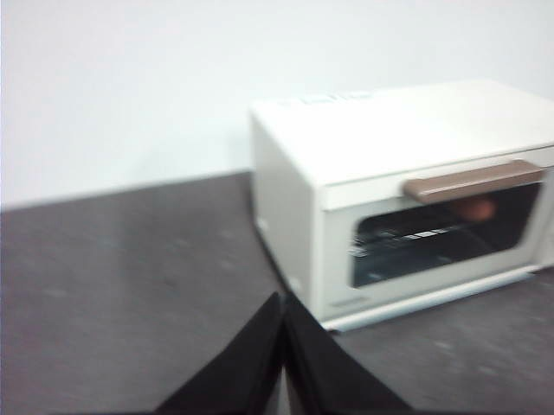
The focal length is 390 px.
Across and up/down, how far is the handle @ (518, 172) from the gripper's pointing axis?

206 mm right; 22 mm down.

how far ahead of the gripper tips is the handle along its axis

234 mm.

